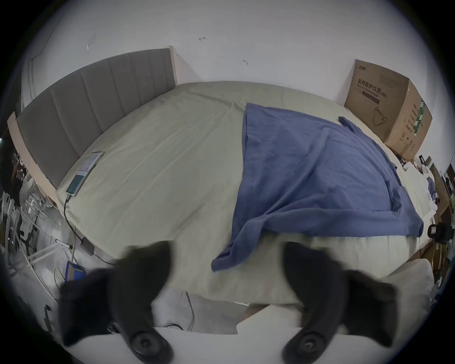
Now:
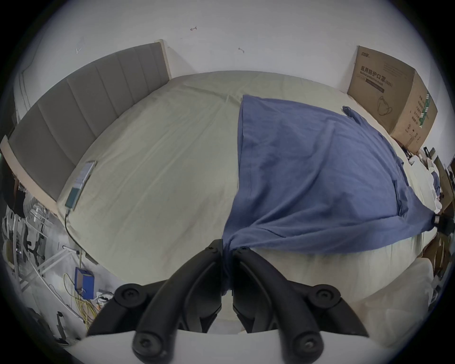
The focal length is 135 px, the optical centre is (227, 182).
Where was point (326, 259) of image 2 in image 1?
[326, 241]
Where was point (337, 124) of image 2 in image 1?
[332, 131]
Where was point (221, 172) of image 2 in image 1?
[228, 164]
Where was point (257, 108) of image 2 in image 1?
[260, 115]
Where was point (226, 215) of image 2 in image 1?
[232, 199]
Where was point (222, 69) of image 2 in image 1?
[226, 79]
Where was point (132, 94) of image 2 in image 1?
[140, 96]
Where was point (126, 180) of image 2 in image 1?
[135, 168]
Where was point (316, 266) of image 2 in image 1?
[317, 247]
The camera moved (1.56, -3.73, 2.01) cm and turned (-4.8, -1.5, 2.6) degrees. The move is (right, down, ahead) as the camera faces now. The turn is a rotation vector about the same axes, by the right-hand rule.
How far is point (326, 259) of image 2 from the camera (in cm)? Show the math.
Match in image 1: (326, 241)
Lens distortion: too large to triangulate
Depth ≈ 12.9 cm
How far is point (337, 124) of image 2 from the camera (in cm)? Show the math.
Match in image 1: (332, 131)
Lens distortion: too large to triangulate
Depth ≈ 29.7 cm
